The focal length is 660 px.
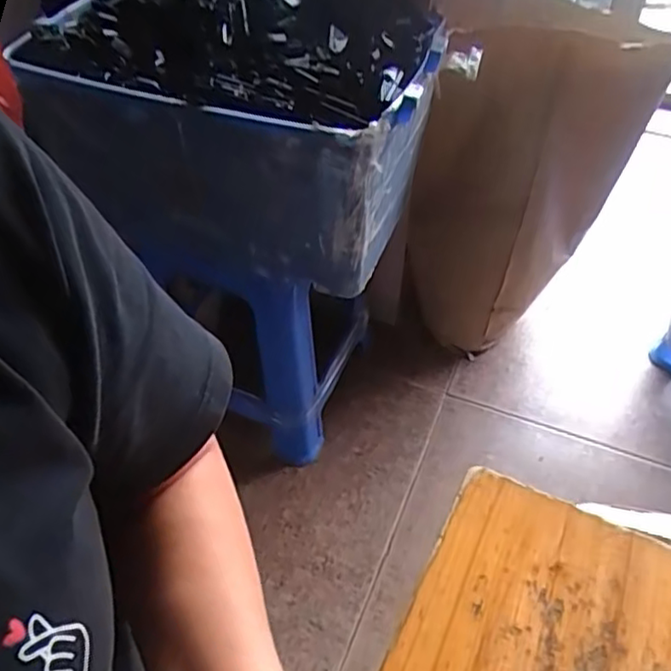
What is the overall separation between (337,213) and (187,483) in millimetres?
499

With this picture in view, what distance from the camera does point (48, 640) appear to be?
21.1 centimetres

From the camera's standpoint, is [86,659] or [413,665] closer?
[86,659]

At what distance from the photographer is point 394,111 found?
0.706m

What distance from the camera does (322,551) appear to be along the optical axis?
1125 millimetres

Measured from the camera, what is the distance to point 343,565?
1.107 m

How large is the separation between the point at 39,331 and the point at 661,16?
2.721 meters

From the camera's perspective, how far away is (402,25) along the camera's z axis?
0.774 meters

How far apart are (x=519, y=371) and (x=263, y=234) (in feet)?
2.378

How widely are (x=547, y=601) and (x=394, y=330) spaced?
42.07 inches

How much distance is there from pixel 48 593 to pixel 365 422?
44.09 inches

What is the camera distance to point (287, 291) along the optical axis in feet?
3.014

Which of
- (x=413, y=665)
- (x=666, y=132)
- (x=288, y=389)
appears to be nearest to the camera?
(x=413, y=665)

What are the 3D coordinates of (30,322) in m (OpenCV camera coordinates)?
(-0.099, -0.004, 0.215)

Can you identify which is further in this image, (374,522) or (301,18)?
(374,522)

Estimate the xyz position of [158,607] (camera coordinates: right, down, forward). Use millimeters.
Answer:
(-79, 121, 296)

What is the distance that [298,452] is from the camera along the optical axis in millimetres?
1191

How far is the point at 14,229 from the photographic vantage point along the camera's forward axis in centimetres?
20.6

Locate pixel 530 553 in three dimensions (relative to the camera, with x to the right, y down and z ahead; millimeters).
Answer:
(104, 116, 349)

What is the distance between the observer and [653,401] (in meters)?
1.360

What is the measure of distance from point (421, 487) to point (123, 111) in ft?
2.795

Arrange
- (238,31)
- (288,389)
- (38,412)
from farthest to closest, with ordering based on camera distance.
(288,389) → (238,31) → (38,412)

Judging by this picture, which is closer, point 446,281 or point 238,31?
point 238,31
